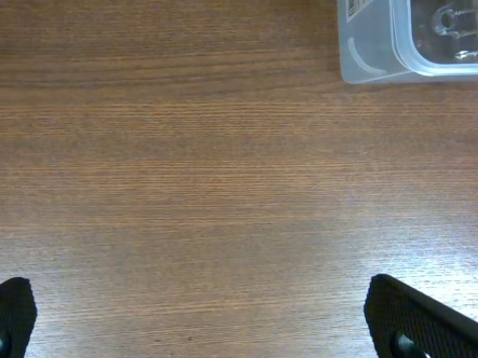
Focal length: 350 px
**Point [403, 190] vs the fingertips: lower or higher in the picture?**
higher

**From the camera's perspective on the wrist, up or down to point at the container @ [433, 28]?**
up

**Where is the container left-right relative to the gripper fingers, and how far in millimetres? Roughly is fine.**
right 180 mm

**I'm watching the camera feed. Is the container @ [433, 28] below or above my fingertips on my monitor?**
above

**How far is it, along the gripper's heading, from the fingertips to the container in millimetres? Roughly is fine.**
about 223 mm

